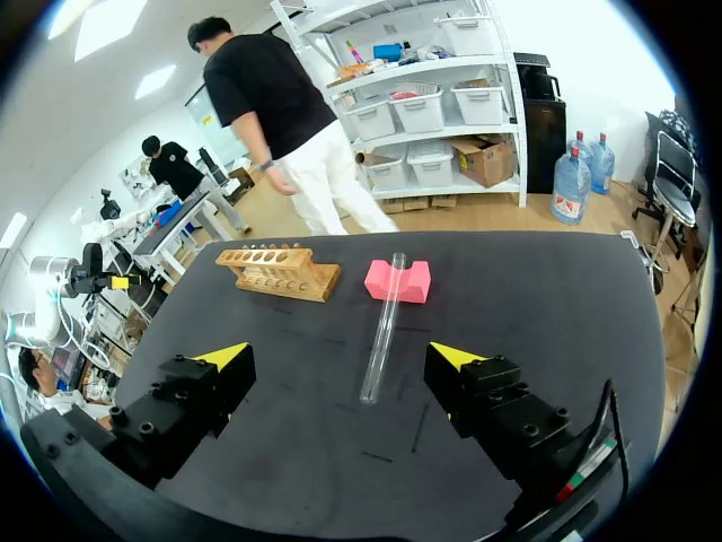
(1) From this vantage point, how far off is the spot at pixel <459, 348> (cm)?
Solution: 24.3
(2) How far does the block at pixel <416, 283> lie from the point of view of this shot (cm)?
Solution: 28.3
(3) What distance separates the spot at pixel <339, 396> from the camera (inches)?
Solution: 10.1
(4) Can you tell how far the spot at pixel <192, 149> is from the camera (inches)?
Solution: 151.9
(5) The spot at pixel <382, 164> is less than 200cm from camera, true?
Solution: Yes.
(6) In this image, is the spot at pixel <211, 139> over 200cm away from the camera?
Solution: Yes.
